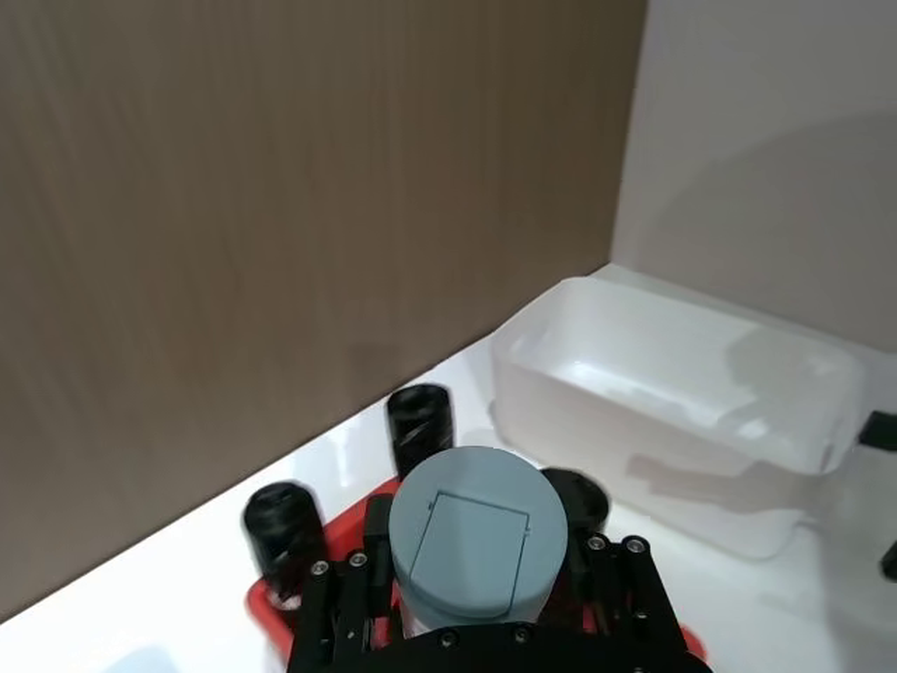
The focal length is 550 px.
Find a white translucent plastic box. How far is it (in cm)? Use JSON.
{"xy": [715, 419], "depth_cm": 59.6}
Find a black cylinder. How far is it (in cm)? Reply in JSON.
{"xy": [418, 410], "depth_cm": 37.1}
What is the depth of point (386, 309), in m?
0.601
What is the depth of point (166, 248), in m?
0.411
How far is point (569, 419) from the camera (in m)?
0.493
